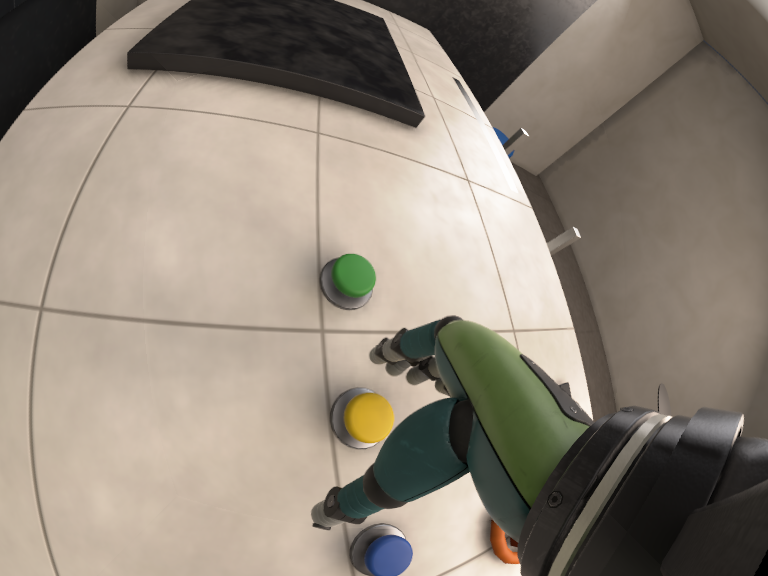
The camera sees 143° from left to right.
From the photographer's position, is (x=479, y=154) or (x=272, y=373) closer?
(x=272, y=373)

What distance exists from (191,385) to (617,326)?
10.252 feet

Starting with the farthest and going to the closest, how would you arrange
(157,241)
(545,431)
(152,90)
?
1. (152,90)
2. (157,241)
3. (545,431)

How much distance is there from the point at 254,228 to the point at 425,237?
19.4 cm

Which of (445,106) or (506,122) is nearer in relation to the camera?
(445,106)

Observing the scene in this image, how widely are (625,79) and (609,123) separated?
23.50 inches

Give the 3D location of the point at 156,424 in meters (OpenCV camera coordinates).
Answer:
(-0.158, 0.095, 0.157)

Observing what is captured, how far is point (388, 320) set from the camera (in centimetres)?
28.5

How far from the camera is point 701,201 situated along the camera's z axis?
1.511m

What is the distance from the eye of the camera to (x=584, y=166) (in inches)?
102.53

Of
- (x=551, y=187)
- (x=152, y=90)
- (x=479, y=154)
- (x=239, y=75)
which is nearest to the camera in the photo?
(x=152, y=90)

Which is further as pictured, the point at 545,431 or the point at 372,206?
the point at 372,206

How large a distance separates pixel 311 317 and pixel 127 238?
178 millimetres

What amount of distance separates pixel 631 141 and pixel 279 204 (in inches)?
133.74

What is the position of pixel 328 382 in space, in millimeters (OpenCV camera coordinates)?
(-44, 75, 234)

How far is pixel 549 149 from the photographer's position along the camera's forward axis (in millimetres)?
2678

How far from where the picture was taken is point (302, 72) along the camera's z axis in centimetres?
33.6

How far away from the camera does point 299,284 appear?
25.6cm

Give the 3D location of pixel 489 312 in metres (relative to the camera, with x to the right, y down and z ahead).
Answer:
(0.129, 0.030, 0.359)

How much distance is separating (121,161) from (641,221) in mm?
3258

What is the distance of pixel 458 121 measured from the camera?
559mm

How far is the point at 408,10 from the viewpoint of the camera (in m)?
0.823

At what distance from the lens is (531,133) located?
8.129ft
